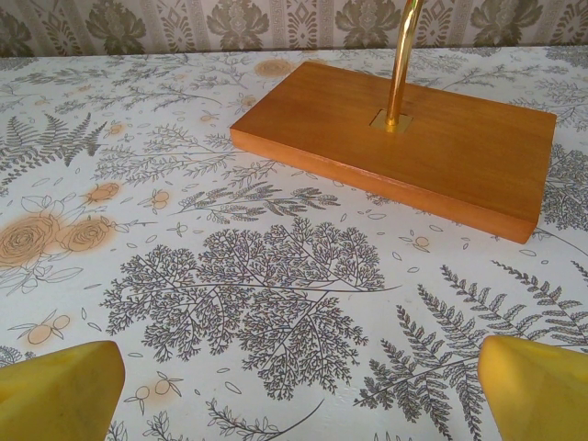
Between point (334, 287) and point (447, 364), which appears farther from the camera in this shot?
point (334, 287)

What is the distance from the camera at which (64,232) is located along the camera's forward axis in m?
0.23

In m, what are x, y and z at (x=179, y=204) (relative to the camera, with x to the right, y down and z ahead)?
(-0.080, -0.011, 0.245)

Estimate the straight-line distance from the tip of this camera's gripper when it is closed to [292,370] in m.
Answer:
0.08

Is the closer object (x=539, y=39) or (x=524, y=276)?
(x=524, y=276)

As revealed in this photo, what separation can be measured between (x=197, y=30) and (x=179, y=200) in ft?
0.84

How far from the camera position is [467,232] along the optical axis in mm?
216

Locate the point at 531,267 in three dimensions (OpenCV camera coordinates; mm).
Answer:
(131, 27, 199)

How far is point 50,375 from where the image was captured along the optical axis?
0.07 meters

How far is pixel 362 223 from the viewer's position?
0.738 feet

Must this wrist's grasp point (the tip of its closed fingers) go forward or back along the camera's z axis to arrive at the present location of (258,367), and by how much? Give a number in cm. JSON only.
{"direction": "forward", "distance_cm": 7.7}

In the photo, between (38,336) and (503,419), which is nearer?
(503,419)

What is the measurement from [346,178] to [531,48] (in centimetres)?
28.9

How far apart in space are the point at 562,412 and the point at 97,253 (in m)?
0.23

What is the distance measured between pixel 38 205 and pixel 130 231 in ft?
0.27

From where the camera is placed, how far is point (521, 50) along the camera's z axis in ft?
1.21

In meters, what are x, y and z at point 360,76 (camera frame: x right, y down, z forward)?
(0.056, -0.125, 0.311)

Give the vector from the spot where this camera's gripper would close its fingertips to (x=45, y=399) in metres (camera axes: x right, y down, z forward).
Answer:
(-0.048, -0.002, -0.027)

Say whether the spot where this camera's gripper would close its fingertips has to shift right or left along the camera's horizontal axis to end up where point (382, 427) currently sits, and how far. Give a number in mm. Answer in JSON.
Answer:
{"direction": "right", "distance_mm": 35}

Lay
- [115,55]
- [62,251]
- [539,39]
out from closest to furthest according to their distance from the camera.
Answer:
1. [62,251]
2. [539,39]
3. [115,55]

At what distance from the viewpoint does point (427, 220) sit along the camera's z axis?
223mm

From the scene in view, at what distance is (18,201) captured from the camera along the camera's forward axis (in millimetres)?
255

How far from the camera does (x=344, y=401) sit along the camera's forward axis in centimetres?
15.9

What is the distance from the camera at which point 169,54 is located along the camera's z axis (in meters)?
0.41

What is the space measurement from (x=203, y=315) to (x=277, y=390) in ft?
0.18

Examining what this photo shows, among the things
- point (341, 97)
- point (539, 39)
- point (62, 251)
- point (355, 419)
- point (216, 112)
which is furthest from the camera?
point (539, 39)

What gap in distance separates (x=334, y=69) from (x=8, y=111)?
31.2 centimetres
